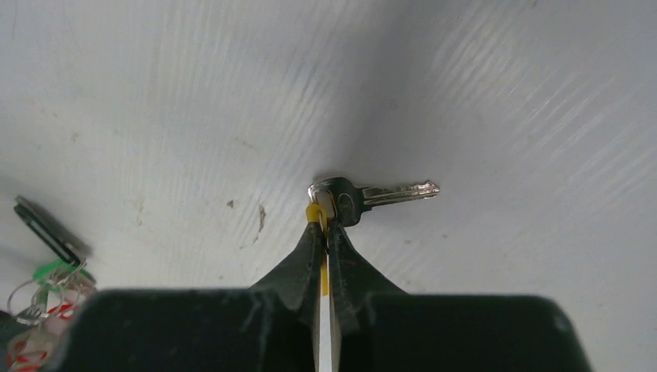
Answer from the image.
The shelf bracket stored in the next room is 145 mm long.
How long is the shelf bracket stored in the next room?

The shelf bracket is 145 mm long.

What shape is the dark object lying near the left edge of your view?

It is long, thin and straight, like a pen.

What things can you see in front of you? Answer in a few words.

A key with a yellow tag, a black pen-like object, and a colourful cluttered pile on a white surface.

Give the depth of the silvery key at [387, 192] relative to the camera. Report lengths in millimetres.

139

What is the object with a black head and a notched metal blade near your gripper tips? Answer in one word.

Key

